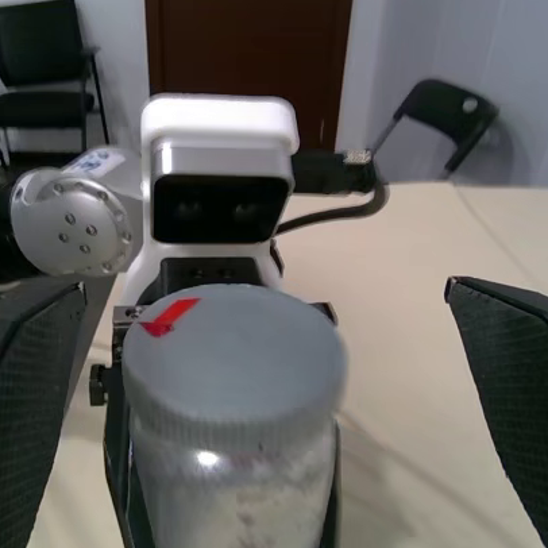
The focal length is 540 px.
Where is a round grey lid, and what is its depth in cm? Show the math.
Position in the image: (238, 367)
Endpoints: (123, 367), (344, 367)
Span in pixels = 344 - 123 = 221 px
Real span ≈ 4.1 cm
Depth = focal length * real span / span in pixels = 540 * 4.1 / 221 = 10.0 cm
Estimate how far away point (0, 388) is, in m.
0.066
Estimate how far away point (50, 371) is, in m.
0.082
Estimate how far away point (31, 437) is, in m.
0.075
